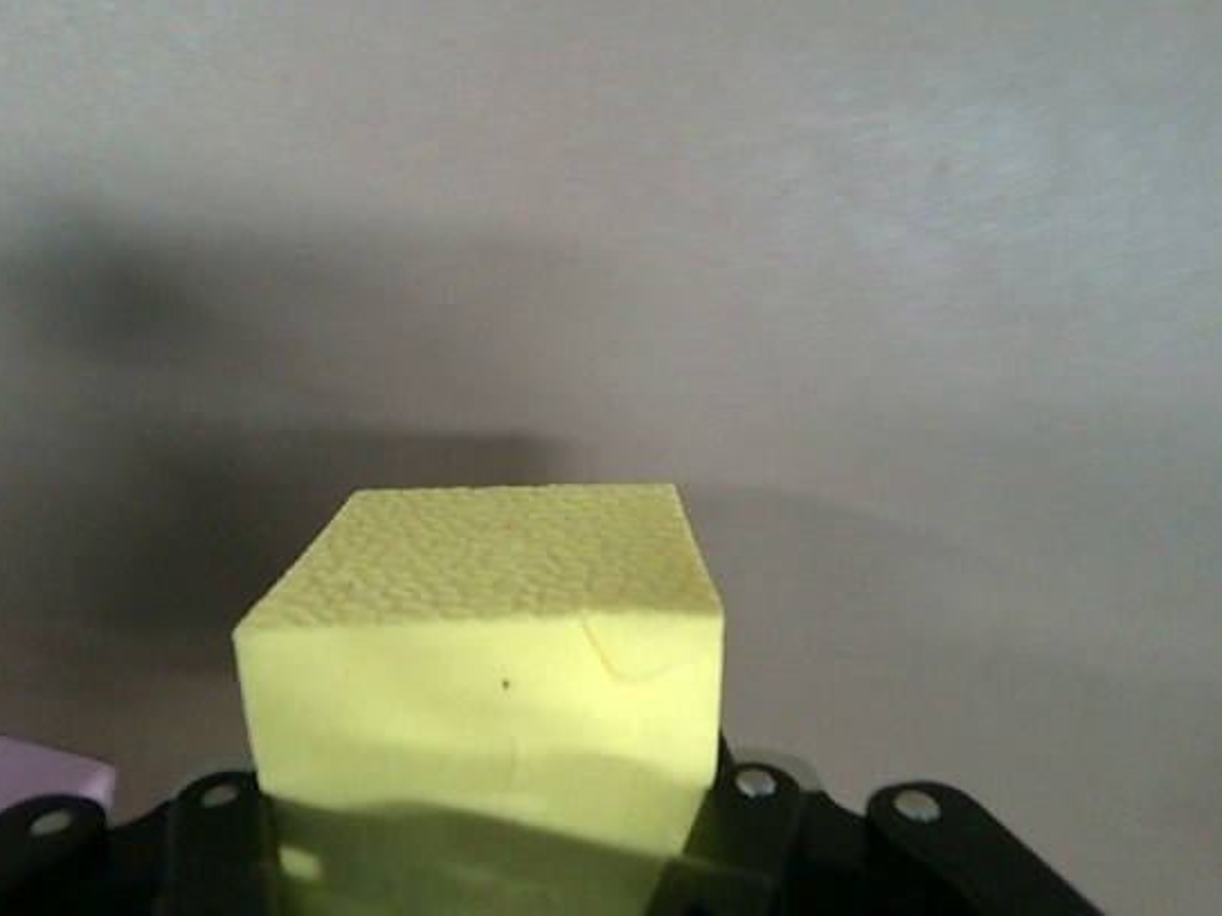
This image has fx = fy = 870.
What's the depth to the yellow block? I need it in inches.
Approx. 4.1 in.

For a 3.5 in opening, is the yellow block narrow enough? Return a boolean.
True

